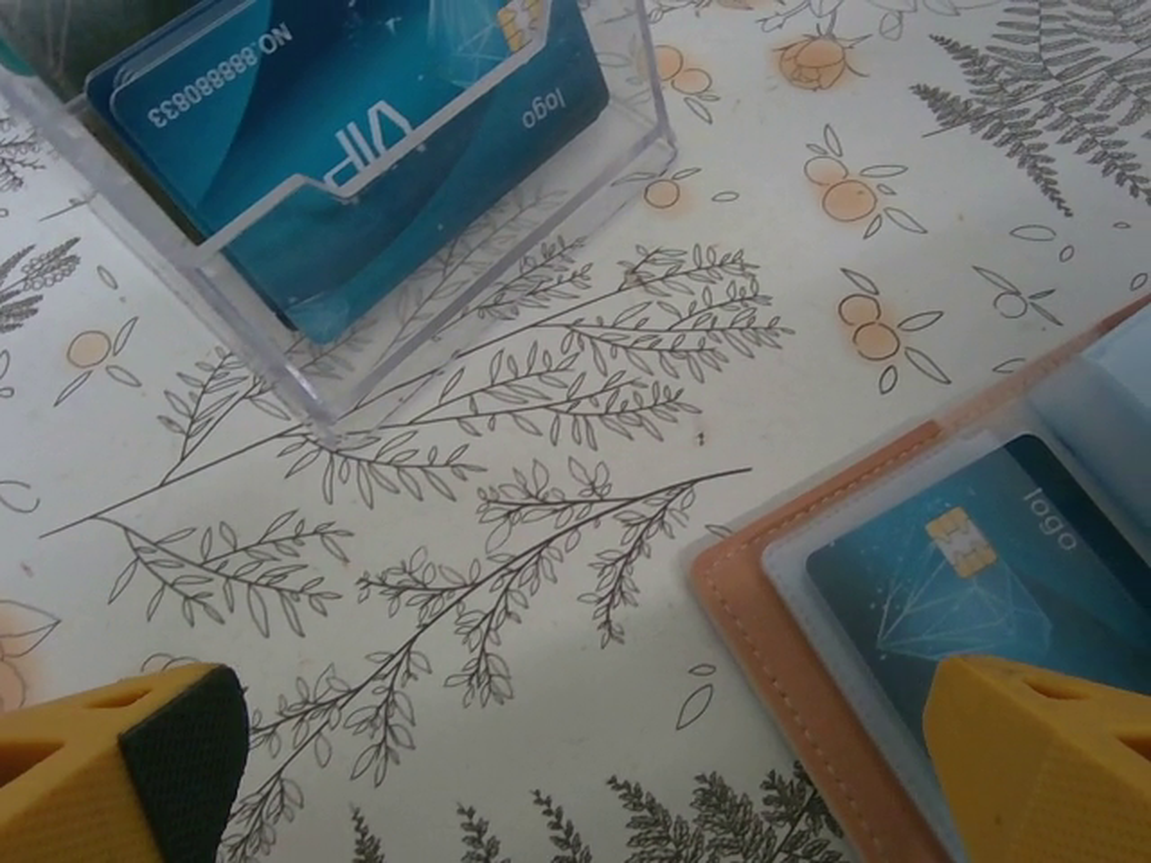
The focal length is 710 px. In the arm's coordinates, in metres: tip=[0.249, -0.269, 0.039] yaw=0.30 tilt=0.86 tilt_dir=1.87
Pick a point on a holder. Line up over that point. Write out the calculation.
Holder: at (792, 648)
Spot straight below the gripper: (584, 708)
Gap right in the image ~ 0.036 m
Gap up in the image ~ 0.009 m
Image right, in the arm's axes = (cos(yaw), sin(yaw)) = (cos(0.30), sin(0.30)) = (0.955, 0.296)
Image up, in the arm's axes = (-sin(yaw), cos(yaw)) = (-0.296, 0.955)
Move = gap right * image right + gap up * image up = 0.036 * (0.955, 0.296) + 0.009 * (-0.296, 0.955) = (0.032, 0.019) m
New position = tip + move = (0.249, -0.269) + (0.032, 0.019) = (0.281, -0.250) m
Length of the move = sqrt(0.032**2 + 0.019**2) = 0.037 m
Lined up before the move (within 0.02 m)? 0.037 >= 0.02, so no
